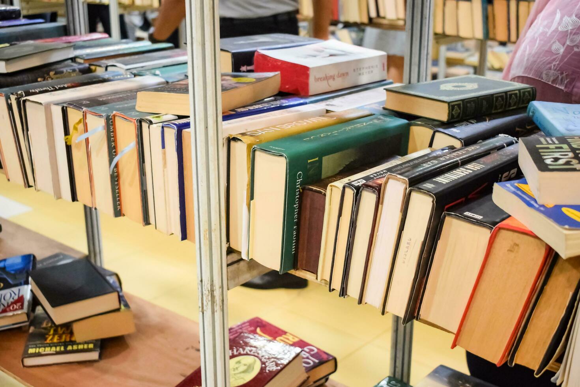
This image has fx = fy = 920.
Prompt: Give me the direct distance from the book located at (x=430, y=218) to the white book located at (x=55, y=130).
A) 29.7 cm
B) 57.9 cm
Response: B) 57.9 cm

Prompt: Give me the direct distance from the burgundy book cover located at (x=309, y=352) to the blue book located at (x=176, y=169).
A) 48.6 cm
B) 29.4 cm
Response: A) 48.6 cm

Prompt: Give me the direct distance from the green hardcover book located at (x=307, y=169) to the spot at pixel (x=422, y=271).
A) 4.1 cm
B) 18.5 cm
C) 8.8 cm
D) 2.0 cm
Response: B) 18.5 cm

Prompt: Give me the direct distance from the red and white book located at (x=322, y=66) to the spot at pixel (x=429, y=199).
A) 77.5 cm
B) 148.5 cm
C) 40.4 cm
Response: C) 40.4 cm

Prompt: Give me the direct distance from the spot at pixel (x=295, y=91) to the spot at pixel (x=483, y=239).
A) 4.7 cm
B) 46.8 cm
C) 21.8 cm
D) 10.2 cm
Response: B) 46.8 cm

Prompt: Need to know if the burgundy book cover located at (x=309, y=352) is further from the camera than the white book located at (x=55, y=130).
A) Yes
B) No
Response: A) Yes

